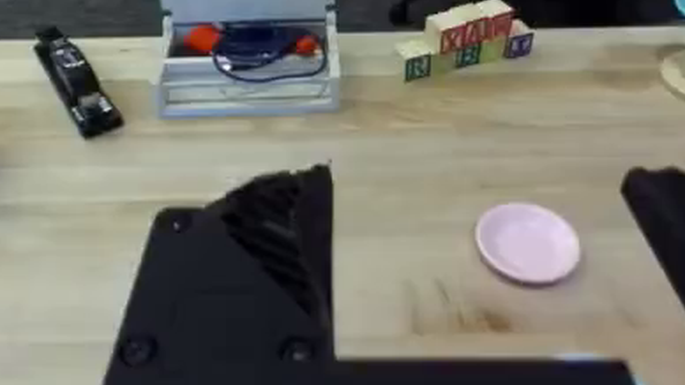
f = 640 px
breadth of the pink plate seen at (525, 235): 77 mm
distance camera to the pink plate seen at (525, 235): 510 mm
